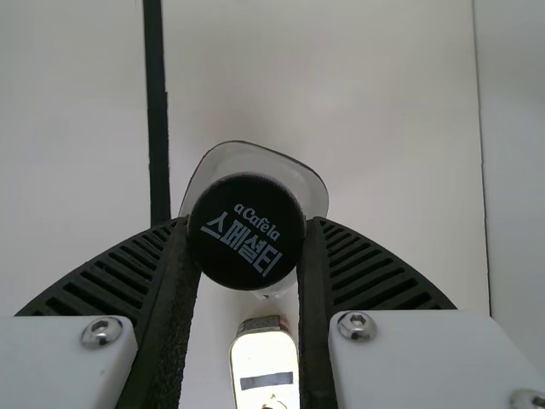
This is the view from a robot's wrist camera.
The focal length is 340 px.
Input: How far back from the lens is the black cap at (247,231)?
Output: 0.105 m
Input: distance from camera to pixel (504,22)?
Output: 0.289 m
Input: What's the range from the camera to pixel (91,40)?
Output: 0.317 m
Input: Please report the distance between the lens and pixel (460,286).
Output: 0.318 m
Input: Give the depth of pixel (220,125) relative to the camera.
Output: 0.317 m
